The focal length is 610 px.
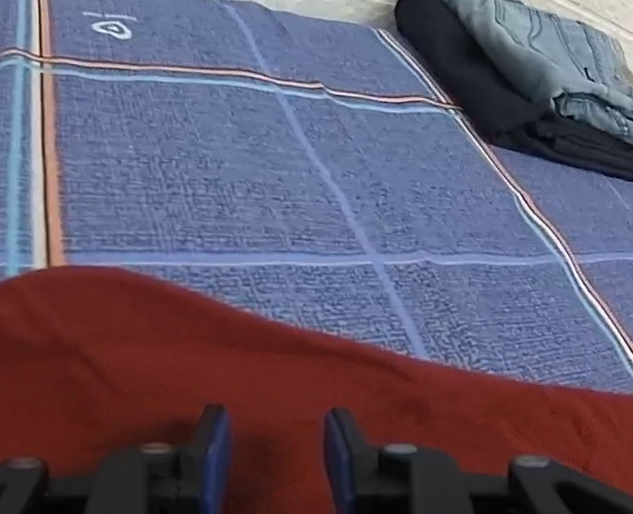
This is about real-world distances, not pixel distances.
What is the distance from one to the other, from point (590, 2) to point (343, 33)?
44.3 cm

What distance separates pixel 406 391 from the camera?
0.641 feet

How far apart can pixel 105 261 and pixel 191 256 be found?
1.40 inches

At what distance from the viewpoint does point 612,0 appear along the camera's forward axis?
722 mm

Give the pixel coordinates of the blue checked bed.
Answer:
(214, 161)

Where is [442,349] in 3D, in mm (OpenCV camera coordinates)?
(54, 39, 252)

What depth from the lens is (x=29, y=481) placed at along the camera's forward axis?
0.268 feet

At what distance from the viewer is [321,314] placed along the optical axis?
0.802 feet

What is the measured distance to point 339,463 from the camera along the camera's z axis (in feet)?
0.37

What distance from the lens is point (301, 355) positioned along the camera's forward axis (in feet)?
0.63

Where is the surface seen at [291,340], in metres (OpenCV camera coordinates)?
(-0.008, 0.026, 0.193)

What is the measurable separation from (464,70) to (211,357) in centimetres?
37.6

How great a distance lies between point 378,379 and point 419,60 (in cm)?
38.2

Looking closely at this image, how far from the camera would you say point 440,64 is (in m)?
0.49

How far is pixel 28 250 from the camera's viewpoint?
0.21 meters
